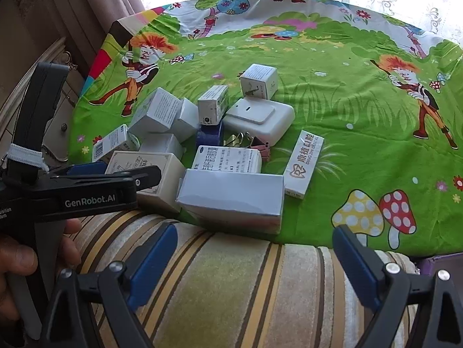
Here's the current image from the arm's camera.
Of the narrow dental box at x=303, y=164 and the plain white box at x=232, y=199, the one farther from the camera is the narrow dental box.
Edge to edge, the narrow dental box at x=303, y=164 spans three centimetres.
The scene depth at the striped cushion is twelve centimetres.
